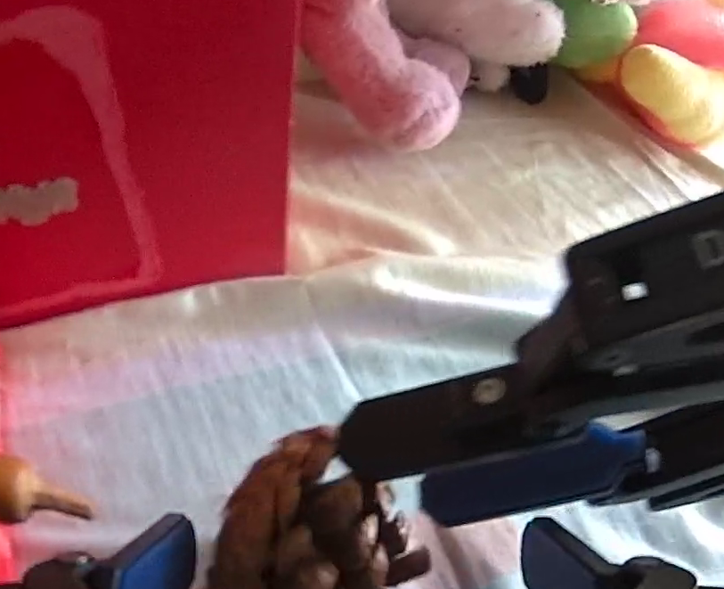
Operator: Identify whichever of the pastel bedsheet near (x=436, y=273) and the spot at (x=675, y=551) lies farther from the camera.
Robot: The pastel bedsheet near (x=436, y=273)
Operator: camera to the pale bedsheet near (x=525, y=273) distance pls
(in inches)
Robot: 9.9 inches
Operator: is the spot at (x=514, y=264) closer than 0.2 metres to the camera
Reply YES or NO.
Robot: NO
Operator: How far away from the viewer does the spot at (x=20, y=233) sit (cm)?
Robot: 18.3 centimetres
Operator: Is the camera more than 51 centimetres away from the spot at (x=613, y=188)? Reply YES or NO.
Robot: NO
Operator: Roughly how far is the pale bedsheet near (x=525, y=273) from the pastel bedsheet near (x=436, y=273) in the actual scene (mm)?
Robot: 37 millimetres
